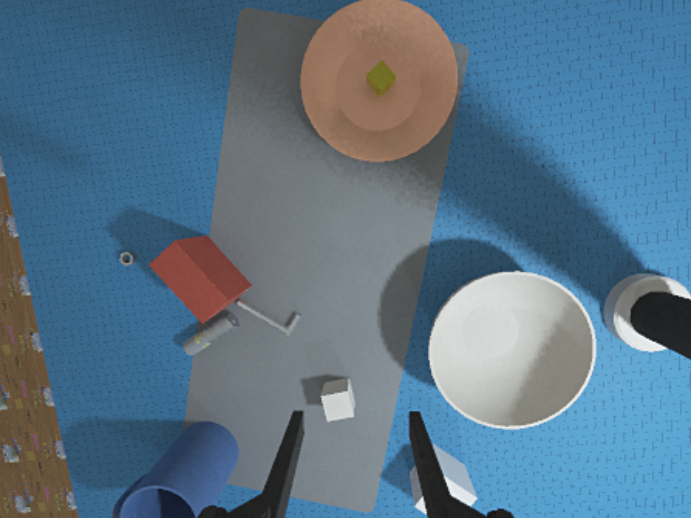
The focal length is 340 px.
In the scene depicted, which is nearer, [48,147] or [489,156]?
[489,156]

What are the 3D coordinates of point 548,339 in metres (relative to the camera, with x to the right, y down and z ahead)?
(0.239, 0.095, 0.401)

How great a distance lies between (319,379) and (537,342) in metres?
0.273

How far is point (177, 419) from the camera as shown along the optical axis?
1.543 ft

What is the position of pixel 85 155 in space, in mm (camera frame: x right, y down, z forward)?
(-323, -129, 426)

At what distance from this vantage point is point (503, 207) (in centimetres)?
40.1

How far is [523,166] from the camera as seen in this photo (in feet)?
1.289

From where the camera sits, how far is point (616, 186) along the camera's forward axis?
1.277 feet

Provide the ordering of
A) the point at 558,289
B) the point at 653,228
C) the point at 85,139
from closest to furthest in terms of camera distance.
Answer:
the point at 558,289 < the point at 653,228 < the point at 85,139

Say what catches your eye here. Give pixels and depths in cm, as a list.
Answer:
- bowl (512, 350): 42.1 cm
- block (337, 399): 41.5 cm
- box (200, 276): 36.0 cm
- plate (356, 101): 39.1 cm
- hex key (272, 320): 43.4 cm
- battery (211, 334): 42.6 cm

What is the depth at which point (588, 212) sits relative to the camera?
1.298 ft

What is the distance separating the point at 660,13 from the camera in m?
0.359

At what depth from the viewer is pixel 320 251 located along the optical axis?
1.389ft

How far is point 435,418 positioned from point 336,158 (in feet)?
1.157

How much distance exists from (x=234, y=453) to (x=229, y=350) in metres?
0.135

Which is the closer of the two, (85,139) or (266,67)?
(266,67)

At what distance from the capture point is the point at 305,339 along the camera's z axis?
17.38 inches

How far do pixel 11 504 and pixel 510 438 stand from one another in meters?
2.296
